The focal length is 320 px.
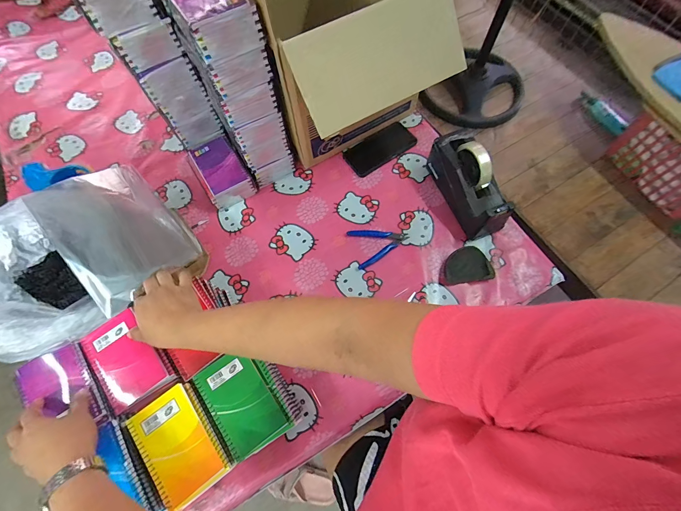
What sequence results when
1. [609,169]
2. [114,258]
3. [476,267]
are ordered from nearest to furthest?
1. [114,258]
2. [476,267]
3. [609,169]

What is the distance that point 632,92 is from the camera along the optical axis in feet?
3.271

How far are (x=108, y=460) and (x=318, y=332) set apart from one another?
13.35 inches

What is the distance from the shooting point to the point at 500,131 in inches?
41.78

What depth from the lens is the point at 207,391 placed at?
0.461m

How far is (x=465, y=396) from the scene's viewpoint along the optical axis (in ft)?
0.769

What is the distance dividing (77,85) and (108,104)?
11.7 centimetres

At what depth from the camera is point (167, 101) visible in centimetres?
58.6

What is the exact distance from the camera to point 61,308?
0.508 metres

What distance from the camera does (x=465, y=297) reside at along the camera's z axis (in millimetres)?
606

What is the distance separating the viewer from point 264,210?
690mm

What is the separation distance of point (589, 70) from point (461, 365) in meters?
1.439

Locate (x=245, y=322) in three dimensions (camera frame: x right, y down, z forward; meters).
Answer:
(-0.109, 0.077, 0.370)

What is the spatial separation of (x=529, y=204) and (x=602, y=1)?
74.5cm

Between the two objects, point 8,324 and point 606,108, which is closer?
point 8,324

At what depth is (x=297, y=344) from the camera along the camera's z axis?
338 mm

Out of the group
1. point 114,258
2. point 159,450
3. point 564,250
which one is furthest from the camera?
point 564,250

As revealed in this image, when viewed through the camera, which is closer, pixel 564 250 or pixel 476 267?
pixel 476 267

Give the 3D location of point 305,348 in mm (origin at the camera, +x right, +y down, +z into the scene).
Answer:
(-37, 97, 336)

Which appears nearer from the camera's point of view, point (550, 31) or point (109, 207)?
point (109, 207)

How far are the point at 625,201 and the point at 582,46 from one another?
574 millimetres

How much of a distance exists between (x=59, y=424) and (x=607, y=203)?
1.491m

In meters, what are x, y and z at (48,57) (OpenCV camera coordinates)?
(-0.788, -0.535, 0.867)
